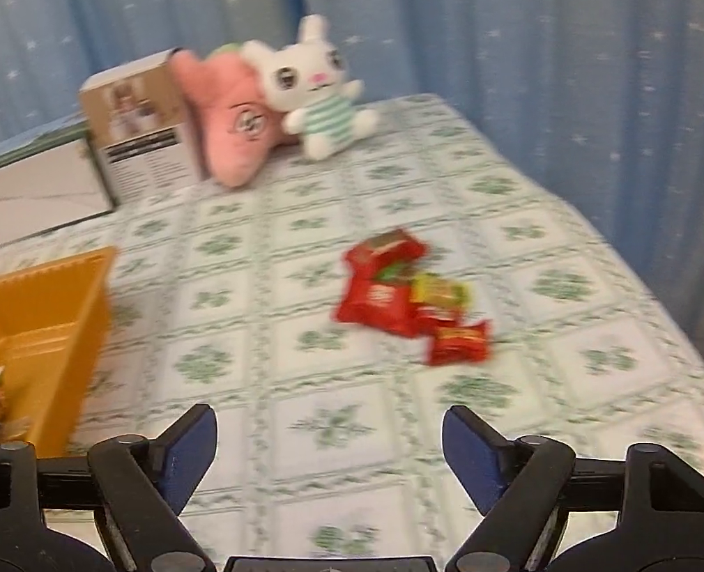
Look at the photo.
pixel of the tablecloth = 541,366
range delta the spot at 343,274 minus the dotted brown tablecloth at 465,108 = No dotted brown tablecloth in this image.
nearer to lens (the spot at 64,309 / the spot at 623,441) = The spot at 623,441.
